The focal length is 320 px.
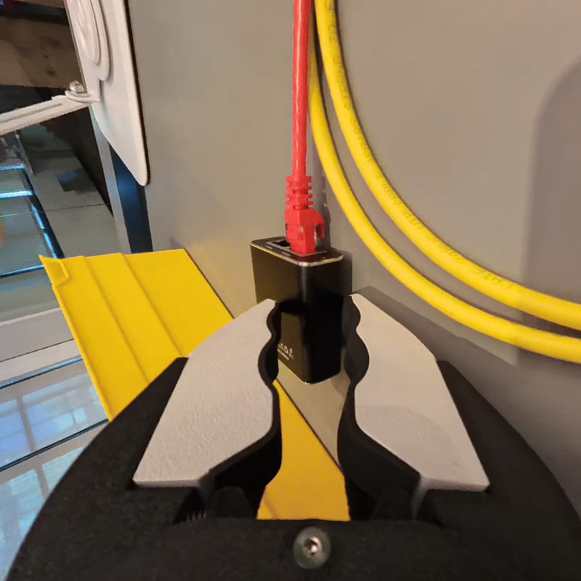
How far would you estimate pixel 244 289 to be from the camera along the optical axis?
232 millimetres

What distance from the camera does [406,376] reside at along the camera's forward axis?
84 mm

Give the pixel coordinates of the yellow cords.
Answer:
(422, 239)

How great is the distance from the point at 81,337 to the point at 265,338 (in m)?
0.165

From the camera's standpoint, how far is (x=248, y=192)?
189 millimetres

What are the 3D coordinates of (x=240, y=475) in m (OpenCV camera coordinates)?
(-0.010, 0.039, 0.064)

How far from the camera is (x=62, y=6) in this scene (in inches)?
90.01

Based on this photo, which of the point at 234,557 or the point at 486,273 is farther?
the point at 486,273

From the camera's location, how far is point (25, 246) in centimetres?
409.0

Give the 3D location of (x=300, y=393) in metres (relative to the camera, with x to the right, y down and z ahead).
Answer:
(0.008, 0.070, 0.209)

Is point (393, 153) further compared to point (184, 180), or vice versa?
point (184, 180)

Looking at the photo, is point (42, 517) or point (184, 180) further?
point (184, 180)

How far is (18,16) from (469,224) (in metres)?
3.313

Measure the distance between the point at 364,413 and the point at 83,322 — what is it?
8.31 inches

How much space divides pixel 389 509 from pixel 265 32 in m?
0.170

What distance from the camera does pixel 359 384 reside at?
81mm

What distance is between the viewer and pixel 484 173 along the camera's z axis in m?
0.086

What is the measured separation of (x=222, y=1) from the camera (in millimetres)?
161
